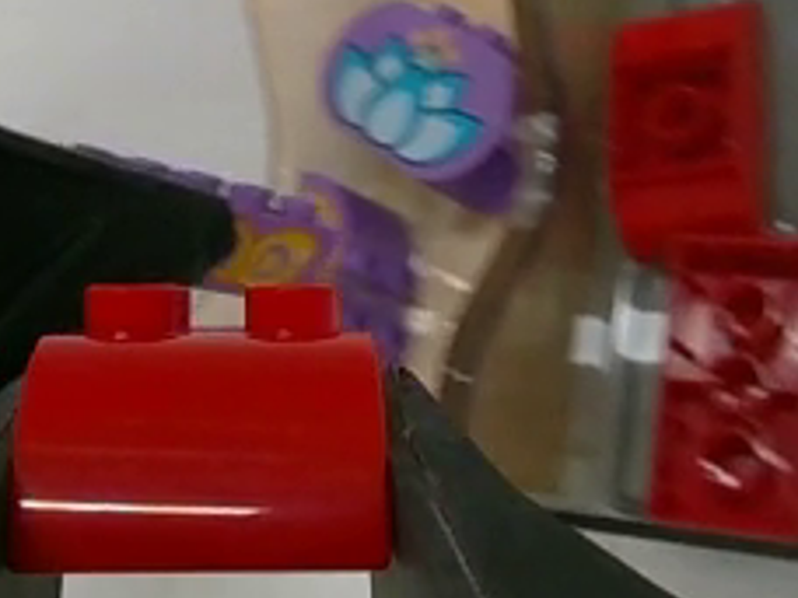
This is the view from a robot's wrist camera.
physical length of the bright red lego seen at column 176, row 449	3.2 cm
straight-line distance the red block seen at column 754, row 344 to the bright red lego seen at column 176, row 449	20.5 cm
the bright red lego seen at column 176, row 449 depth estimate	11.8 cm
